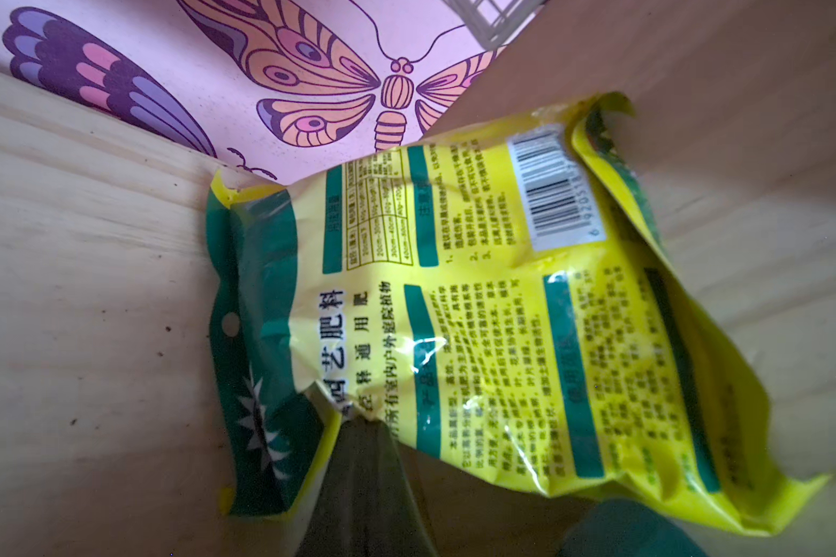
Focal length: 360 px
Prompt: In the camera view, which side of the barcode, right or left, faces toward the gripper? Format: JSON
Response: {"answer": "left"}

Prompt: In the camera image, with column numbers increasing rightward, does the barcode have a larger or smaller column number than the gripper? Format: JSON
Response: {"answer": "larger"}

